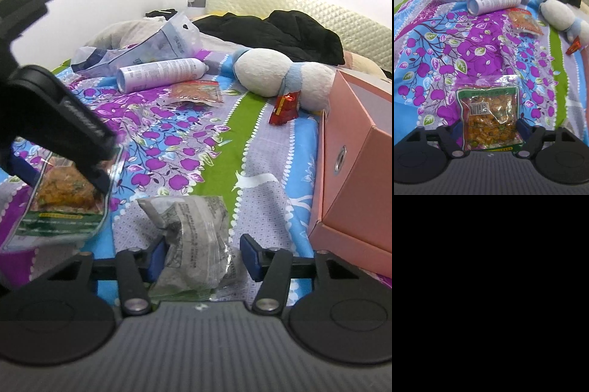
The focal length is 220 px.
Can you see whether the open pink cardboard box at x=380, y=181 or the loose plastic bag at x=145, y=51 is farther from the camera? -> The loose plastic bag.
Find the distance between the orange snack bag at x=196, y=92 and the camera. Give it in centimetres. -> 38.5 cm.
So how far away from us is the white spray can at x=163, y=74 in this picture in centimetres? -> 42.4 cm.
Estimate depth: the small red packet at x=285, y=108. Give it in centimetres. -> 32.1 cm.
